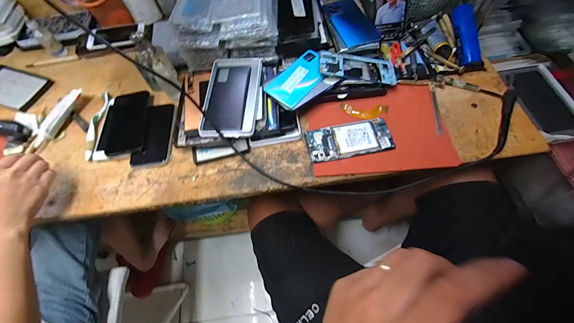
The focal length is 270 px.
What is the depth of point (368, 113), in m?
0.536
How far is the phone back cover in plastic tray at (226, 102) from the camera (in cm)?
53.1
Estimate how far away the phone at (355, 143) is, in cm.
50.5
